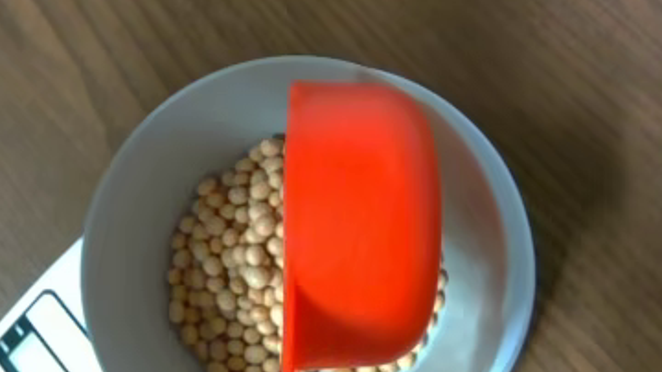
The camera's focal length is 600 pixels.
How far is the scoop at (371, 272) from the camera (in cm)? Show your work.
True size ≈ 2.8 cm
Opposite edges: (284, 271), (436, 273)
Apparent size = √((436 - 284)² + (273 - 271)²) = 152 px
Depth = focal length × true size / apparent size = 600 × 2.8 / 152 = 11.1 cm
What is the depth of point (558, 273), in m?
0.23
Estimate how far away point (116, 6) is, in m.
0.27
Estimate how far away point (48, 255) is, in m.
0.27
